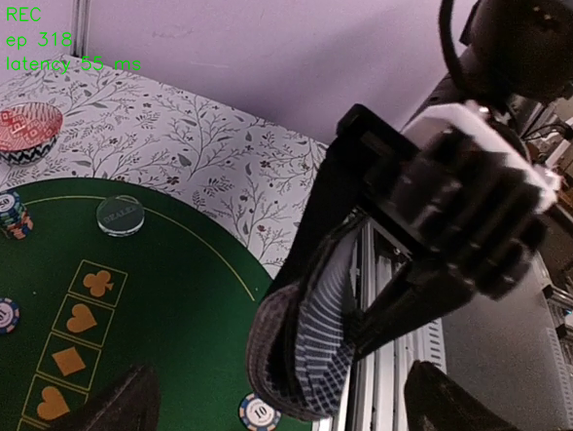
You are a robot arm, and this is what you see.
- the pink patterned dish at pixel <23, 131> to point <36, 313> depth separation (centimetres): 12.1
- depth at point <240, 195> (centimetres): 47.3
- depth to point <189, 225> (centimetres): 40.1
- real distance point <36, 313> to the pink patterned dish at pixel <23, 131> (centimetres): 29.1
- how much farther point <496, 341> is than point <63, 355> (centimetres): 20.7
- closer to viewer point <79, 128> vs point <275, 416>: point <275, 416>
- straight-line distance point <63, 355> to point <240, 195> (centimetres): 31.5
